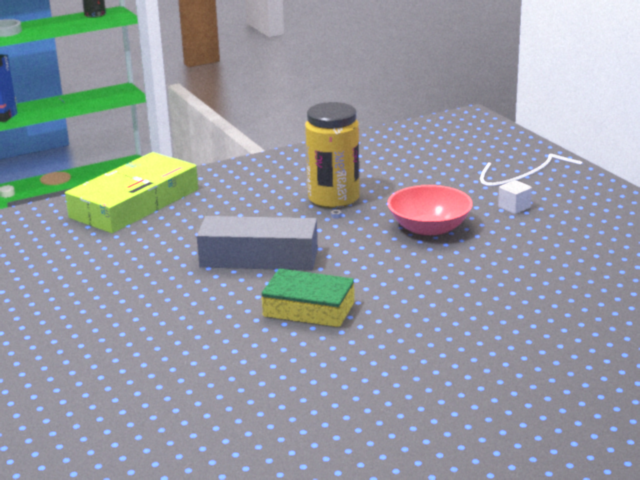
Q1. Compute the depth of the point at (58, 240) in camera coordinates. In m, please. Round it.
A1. roughly 1.5 m

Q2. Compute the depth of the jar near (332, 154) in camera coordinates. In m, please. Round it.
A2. roughly 1.6 m

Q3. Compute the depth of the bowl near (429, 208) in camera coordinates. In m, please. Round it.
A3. roughly 1.6 m

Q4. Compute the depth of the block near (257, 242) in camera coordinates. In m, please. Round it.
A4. roughly 1.4 m

